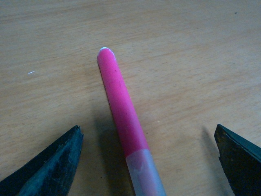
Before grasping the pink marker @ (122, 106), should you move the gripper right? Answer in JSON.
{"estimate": false}
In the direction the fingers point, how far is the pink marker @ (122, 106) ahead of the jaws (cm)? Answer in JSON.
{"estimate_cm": 1.7}
